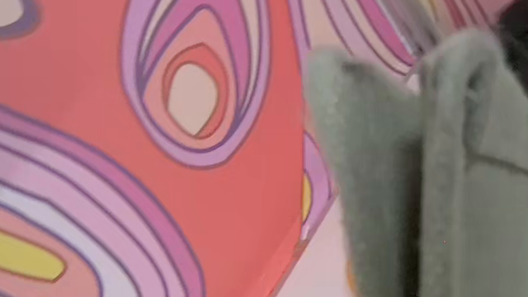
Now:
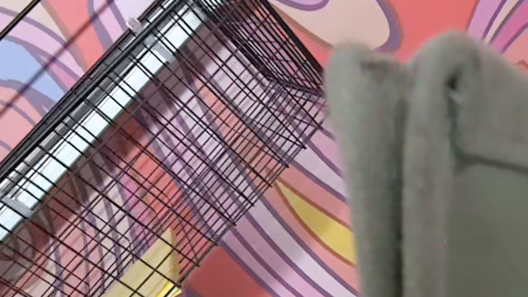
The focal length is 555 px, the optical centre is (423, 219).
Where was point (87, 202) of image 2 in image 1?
out of view
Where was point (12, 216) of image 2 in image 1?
out of view
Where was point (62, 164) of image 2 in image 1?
out of view
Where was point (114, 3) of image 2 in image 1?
out of view
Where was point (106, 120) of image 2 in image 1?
out of view
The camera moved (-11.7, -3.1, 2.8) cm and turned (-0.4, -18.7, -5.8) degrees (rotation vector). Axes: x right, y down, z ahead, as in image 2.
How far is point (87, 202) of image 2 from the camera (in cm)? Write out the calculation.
Same point in image 1: out of view, so can't triangulate
Depth by eye ≈ 41.8 cm
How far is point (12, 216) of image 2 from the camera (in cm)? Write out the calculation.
Same point in image 1: out of view, so can't triangulate
Depth by eye ≈ 35.2 cm
